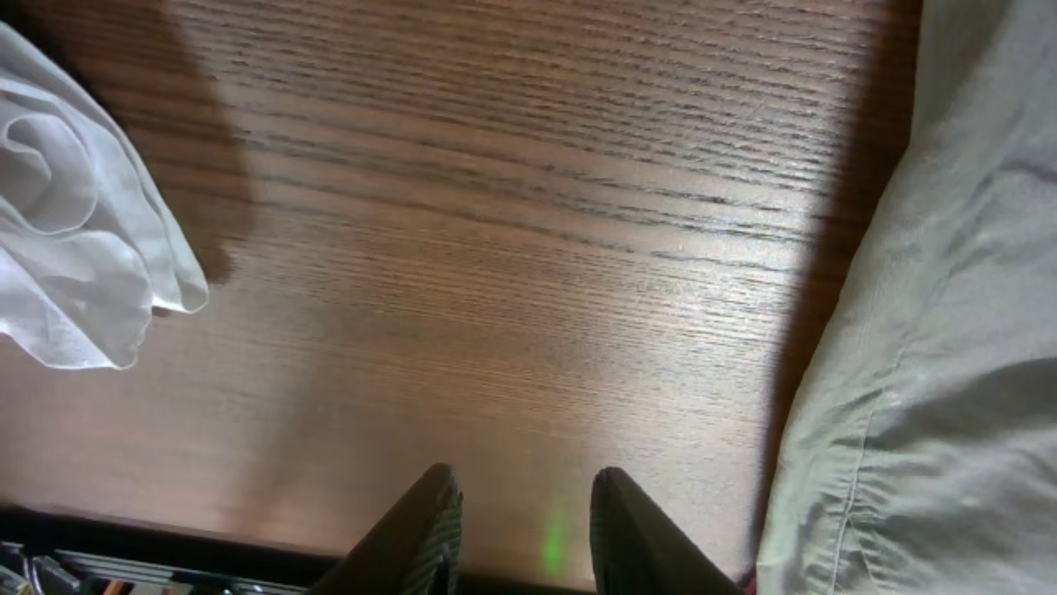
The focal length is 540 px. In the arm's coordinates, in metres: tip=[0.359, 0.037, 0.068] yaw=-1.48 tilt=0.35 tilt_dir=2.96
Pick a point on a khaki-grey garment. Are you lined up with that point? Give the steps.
Khaki-grey garment: at (942, 331)
Spot straight below the gripper: (552, 229)
Offset right in the picture ≈ 0.114 m
Offset up in the picture ≈ -0.022 m
Picture right, in the arm's axes = (cos(yaw), sin(yaw)) = (cos(-1.48), sin(-1.48)) = (0.091, -0.996)
Picture up, in the arm's axes = (-sin(yaw), cos(yaw)) = (0.996, 0.091)
Move = offset right · picture right + offset up · picture up = 0.114 · (0.091, -0.996) + (-0.022) · (0.996, 0.091) = (-0.012, -0.116) m
New position = tip + move = (0.359, 0.037) + (-0.012, -0.116) = (0.347, -0.079) m
Length of the move = √((-0.012)² + (-0.116)²) = 0.117 m
Lined up (within 0.02 m)? 0.117 ≥ 0.02, so no
